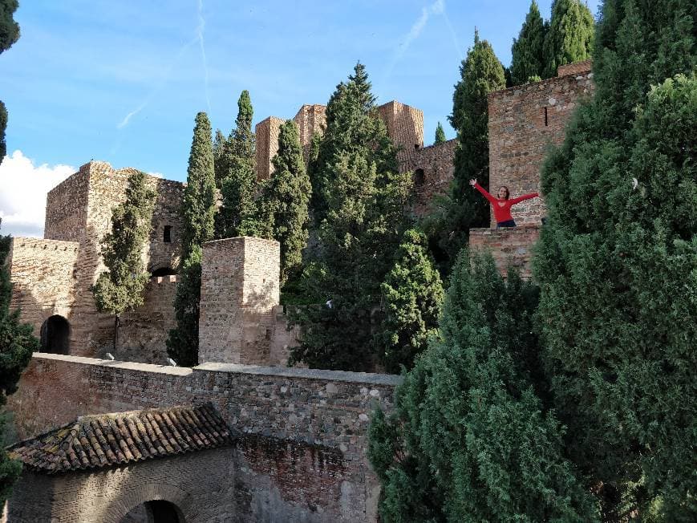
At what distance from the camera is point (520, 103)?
9888 millimetres

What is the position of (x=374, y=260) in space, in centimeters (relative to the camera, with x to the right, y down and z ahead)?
(64, -3, 1342)

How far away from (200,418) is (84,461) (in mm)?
1727

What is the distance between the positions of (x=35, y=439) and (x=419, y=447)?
559cm

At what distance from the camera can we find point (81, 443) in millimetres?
6960

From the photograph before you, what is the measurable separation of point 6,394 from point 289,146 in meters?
14.1

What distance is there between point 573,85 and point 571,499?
779 centimetres

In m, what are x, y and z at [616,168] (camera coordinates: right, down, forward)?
(1.87, -0.65, 3.73)

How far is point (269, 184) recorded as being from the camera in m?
18.6

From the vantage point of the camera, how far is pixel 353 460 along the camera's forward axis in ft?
22.3

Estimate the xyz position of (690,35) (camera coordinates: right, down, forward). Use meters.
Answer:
(2.43, -1.61, 3.81)

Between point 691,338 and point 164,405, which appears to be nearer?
point 691,338

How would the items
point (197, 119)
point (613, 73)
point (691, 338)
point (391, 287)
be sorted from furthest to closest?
1. point (197, 119)
2. point (391, 287)
3. point (613, 73)
4. point (691, 338)

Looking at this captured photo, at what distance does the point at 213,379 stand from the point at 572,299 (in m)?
6.05

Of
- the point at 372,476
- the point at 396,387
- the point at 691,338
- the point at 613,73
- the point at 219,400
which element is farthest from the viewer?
the point at 219,400

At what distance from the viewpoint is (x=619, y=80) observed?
4116 mm

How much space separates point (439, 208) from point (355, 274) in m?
4.32

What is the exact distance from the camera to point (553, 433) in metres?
3.80

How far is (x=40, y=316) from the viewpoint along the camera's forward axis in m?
17.3

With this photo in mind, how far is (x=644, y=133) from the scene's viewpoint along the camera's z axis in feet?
12.2

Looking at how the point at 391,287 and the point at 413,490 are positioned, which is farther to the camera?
the point at 391,287

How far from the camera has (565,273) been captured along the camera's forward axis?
13.1 ft
